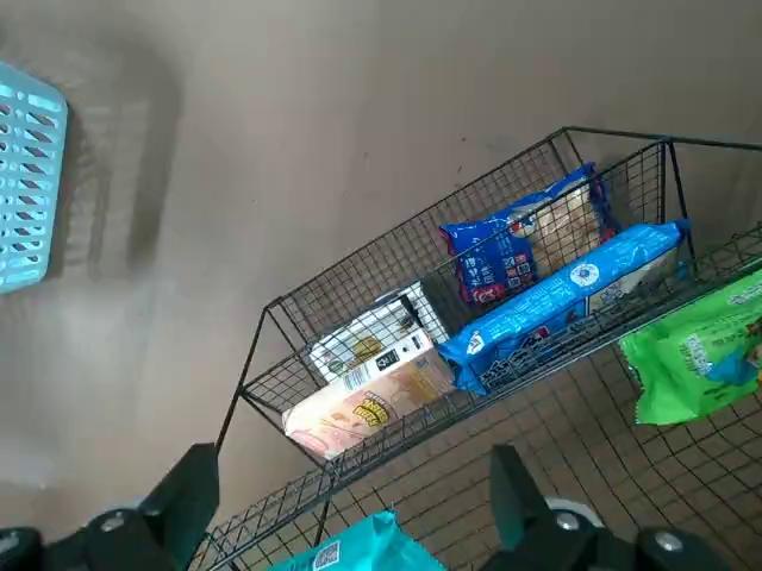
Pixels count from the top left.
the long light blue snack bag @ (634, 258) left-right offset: 22 cm right
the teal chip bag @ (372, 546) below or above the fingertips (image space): below
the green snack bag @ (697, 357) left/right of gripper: right
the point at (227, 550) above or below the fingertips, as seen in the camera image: below
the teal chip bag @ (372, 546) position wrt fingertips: 0 cm right, 9 cm down and 7 cm forward
